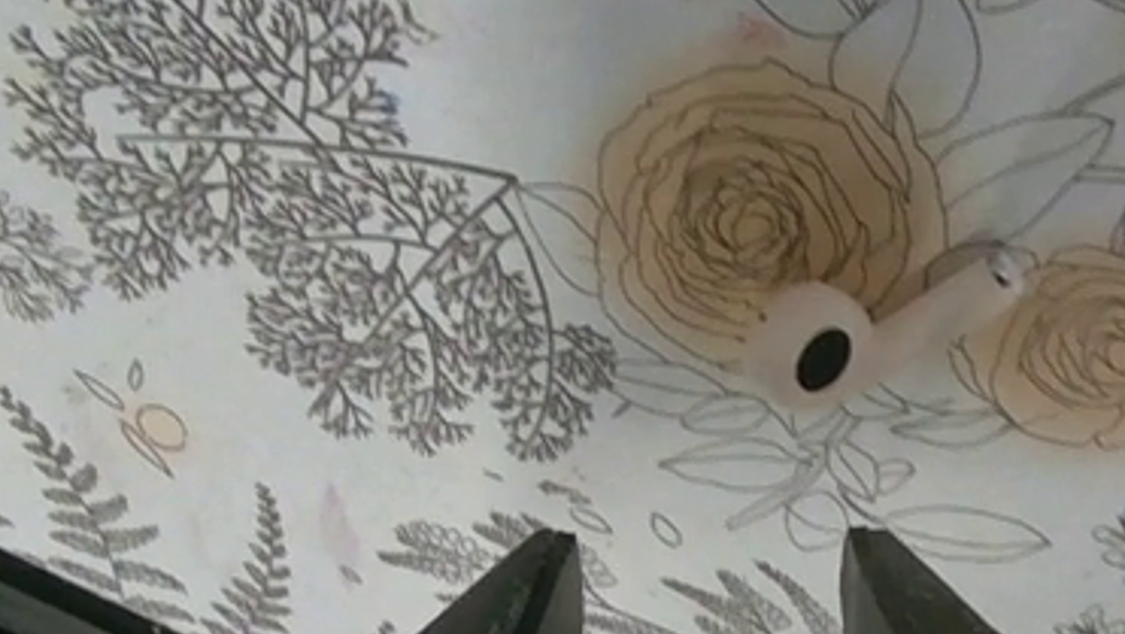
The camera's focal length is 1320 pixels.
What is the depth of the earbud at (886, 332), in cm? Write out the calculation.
Real size: about 3.1 cm
Edge pixels: (745, 357), (1002, 313)
Size in the image = sqrt((1002 - 745)^2 + (357 - 313)^2) = 261 px
Depth = focal length * real size / size in the image = 1320 * 3.1 / 261 = 15.7 cm
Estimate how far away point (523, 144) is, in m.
0.151
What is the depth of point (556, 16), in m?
0.142
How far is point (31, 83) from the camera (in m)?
0.157
